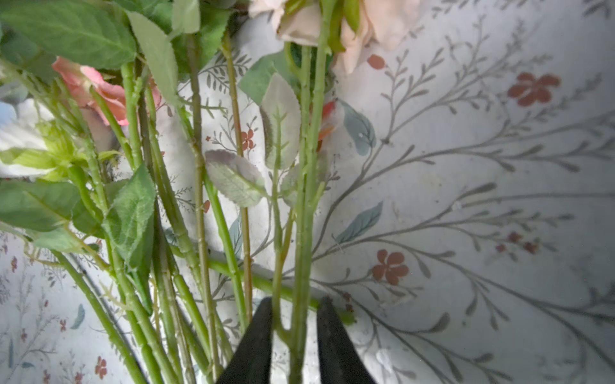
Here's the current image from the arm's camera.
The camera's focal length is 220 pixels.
Question: Out of point column 346, row 60 and point column 234, row 328, which is closer in?
Answer: point column 346, row 60

Question: Looking at this photo, what's the depth of point column 333, row 185 in millimetres?
Answer: The camera is 115 mm from point column 333, row 185.

Question: Find the distance between point column 55, row 145 and the camera. Report lengths in millimetres.
Answer: Somewhere near 146 mm.

Question: dist point column 248, row 275 to point column 234, row 328 in millimetres?
Answer: It's about 36 mm.

Question: Does point column 248, row 275 sit beyond the 300 mm mark from the camera? Answer yes or no.
Answer: no

Question: How far does the camera sit from point column 252, row 43 in millimetres?
Answer: The camera is 144 mm from point column 252, row 43.

Question: For this image, determine the depth of point column 66, row 143. Report lengths in millimetres.
Answer: It's roughly 149 mm from the lens.

